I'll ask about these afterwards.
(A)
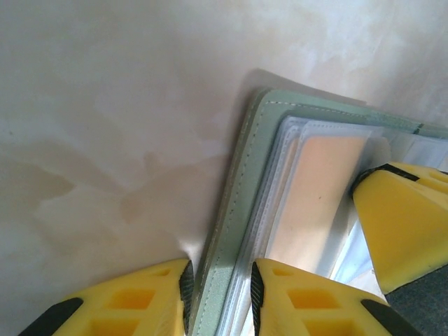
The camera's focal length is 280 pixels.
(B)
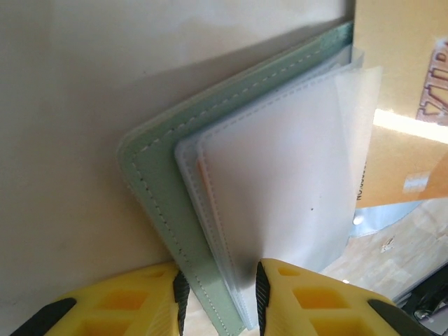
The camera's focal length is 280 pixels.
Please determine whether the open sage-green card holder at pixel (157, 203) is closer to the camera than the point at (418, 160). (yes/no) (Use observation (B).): yes
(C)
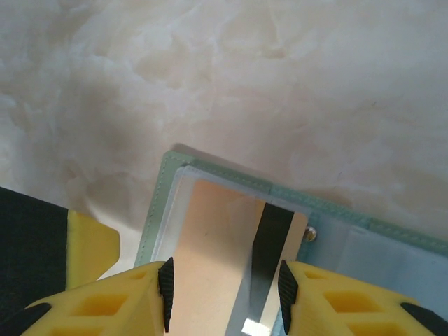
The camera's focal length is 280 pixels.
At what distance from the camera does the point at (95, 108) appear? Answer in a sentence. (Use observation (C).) That's 171 millimeters.
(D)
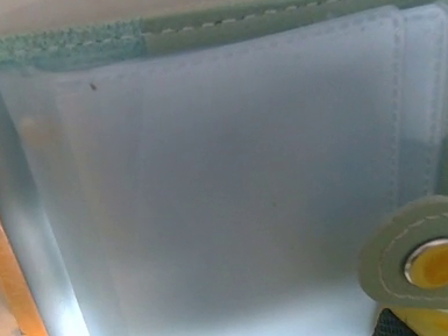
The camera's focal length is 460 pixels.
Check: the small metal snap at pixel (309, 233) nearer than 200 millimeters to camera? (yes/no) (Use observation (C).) yes
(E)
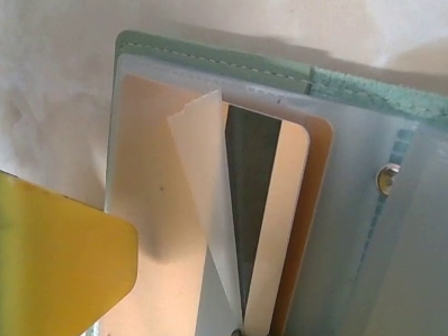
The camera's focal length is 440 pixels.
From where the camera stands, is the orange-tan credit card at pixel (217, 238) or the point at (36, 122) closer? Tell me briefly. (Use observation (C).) Going with the orange-tan credit card at pixel (217, 238).
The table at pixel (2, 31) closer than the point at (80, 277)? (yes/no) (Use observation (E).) no
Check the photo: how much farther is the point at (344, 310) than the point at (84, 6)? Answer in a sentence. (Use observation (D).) I'd say 31 millimeters.
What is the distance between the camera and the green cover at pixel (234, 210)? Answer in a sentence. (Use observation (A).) The green cover at pixel (234, 210) sits about 90 millimeters away.
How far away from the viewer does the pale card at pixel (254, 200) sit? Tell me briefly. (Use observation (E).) Approximately 89 millimeters.
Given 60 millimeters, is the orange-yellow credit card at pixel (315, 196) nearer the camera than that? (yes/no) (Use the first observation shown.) no
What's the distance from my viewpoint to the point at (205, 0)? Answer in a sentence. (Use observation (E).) That's 111 millimeters.
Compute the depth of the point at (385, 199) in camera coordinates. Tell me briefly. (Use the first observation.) About 100 millimeters from the camera.
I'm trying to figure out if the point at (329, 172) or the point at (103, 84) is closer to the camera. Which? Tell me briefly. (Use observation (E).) Going with the point at (329, 172).
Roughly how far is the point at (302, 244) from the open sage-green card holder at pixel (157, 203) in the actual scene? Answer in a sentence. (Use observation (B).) I get 62 millimeters.
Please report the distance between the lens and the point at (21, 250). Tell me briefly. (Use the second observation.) Somewhere near 61 millimeters.
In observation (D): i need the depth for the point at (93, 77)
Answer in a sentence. The point at (93, 77) sits about 70 millimeters away.
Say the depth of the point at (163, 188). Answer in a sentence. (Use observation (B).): That's 67 millimeters.
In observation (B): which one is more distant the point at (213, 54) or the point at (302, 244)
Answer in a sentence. The point at (302, 244) is the more distant one.
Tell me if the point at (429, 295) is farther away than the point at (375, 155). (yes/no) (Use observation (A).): no
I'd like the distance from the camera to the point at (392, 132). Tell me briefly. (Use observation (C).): Approximately 112 millimeters.
